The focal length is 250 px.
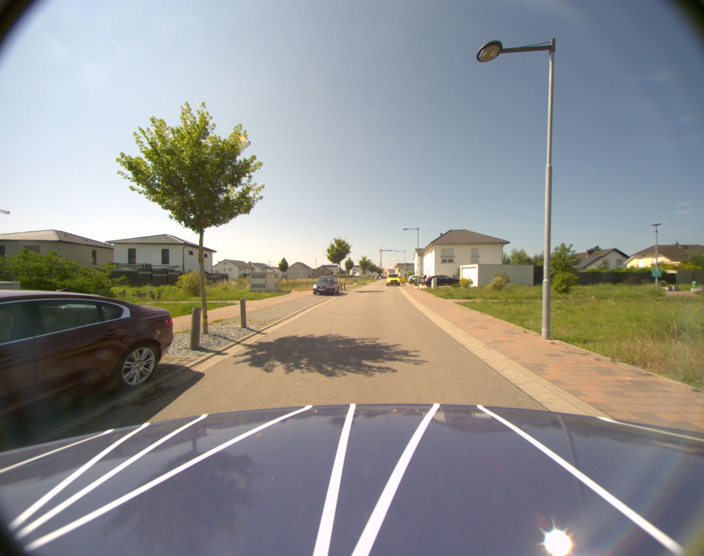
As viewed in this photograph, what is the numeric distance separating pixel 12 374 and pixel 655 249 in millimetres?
78120

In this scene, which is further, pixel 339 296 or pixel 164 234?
pixel 164 234

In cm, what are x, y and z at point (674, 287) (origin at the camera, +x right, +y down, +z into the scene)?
(3414, 75, 2628)

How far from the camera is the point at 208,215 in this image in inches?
239

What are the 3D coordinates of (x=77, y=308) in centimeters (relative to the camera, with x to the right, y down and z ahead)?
(-349, 35, 313)

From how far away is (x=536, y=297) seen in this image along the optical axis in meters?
14.6

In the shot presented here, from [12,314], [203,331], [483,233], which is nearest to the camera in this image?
[12,314]

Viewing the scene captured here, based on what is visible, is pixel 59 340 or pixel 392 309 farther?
pixel 392 309

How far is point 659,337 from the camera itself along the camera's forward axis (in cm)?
501

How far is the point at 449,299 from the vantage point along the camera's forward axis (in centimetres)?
1521

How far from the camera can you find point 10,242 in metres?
32.3

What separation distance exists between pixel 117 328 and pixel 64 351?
0.65 metres

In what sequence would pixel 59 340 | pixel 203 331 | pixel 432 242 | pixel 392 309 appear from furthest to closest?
1. pixel 432 242
2. pixel 392 309
3. pixel 203 331
4. pixel 59 340

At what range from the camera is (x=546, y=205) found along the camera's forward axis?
5.29 metres

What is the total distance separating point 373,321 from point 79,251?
48.7 metres

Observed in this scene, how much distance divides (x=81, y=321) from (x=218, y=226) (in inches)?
142

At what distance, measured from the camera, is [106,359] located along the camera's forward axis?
9.98 feet

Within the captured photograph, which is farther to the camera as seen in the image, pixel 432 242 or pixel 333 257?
pixel 432 242

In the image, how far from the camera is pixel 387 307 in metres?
12.3

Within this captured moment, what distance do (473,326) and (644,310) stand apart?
24.6 feet

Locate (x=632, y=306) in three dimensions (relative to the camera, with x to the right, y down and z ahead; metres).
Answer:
(11.32, 1.04, 10.02)

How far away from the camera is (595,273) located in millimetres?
29433

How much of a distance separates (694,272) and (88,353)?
2140 inches
